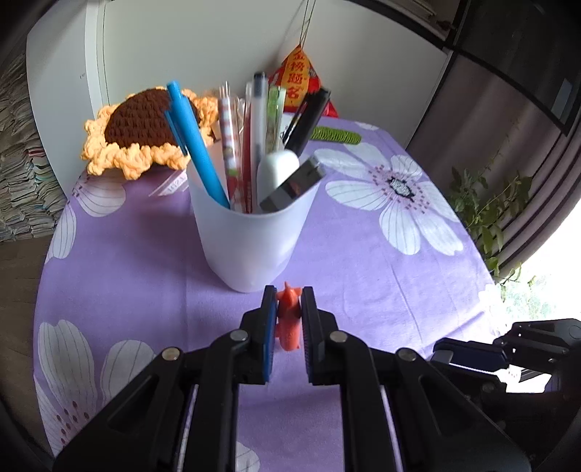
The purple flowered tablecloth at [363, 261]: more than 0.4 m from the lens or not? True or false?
False.
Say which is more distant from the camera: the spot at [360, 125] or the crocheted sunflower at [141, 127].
The spot at [360, 125].
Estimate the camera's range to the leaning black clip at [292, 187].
Around 0.098 m.
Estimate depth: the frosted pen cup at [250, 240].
Around 0.111 m.
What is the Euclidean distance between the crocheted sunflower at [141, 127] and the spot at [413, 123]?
Around 0.890 m.
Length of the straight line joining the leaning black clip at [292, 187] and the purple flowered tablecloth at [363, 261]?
Around 0.141 m.
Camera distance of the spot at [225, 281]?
Around 0.163 m.
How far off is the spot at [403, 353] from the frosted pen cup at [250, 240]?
Around 0.087 m.
